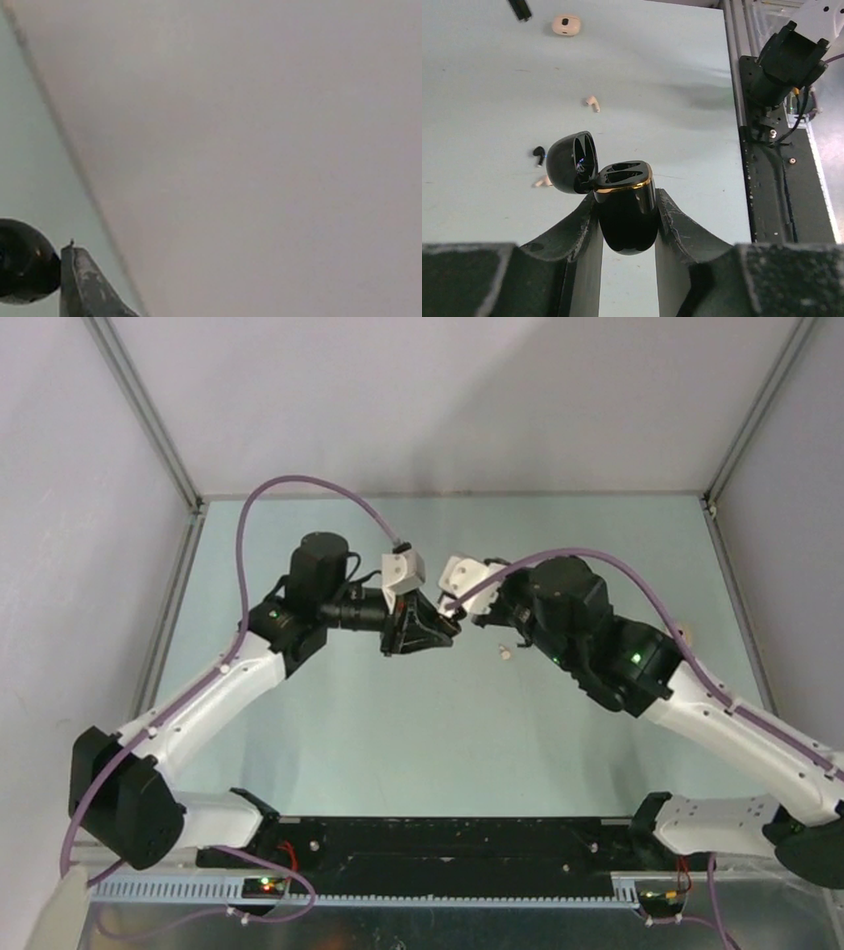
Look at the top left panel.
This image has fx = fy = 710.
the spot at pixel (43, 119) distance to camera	0.690 m
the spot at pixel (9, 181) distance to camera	0.627 m
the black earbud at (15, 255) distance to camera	0.135 m
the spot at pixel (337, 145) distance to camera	0.649 m
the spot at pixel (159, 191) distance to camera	0.724 m
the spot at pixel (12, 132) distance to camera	0.644 m
